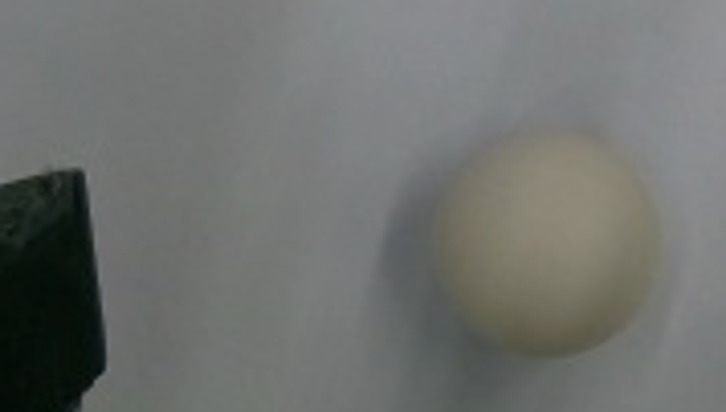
1. Is it the case that the ball near (544, 242) is closer to the camera than the spot at (356, 128)? (Y/N)
Y
2. Looking at this photo, what's the depth of the spot at (201, 197), in cm?
18.6 cm
3. Distance of the spot at (369, 181) from the lens, in cm?
17.9 cm
4. Is the spot at (609, 287) at a shallower depth than the spot at (573, 401)? (Y/N)
Y
5. Need depth of the spot at (242, 144) from the camera. [cm]
18.4 cm
6. Depth to the spot at (462, 328), please. [cm]
17.8 cm
